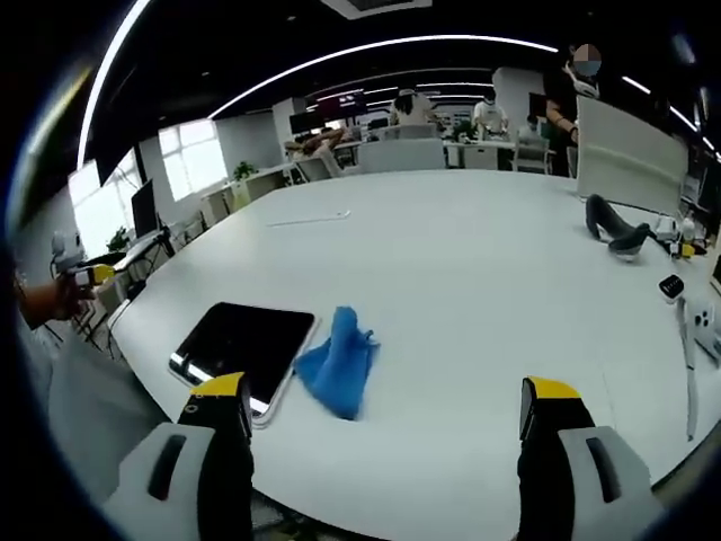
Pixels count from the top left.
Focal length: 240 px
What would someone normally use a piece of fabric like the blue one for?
Wiping or cleaning things
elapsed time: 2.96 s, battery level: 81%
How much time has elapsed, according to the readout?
2.96 s
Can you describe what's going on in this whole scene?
A two-fingered gripper is held over a large white table with a flat, black-screened device and a crumpled blue cloth on it. Behind the table is an office-like room with desks, monitors, bright windows and several people. Curved strips of light run across the dark ceiling.
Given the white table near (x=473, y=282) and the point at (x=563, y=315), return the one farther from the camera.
The white table near (x=473, y=282).
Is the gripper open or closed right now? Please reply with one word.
Open
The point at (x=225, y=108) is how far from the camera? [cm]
Around 356.6 cm.
